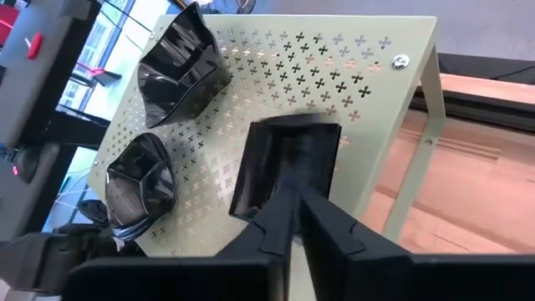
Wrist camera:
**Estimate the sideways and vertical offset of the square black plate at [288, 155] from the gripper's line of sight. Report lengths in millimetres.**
left 2 millimetres, then up 1 millimetre

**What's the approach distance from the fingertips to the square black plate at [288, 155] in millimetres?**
roughly 46 millimetres

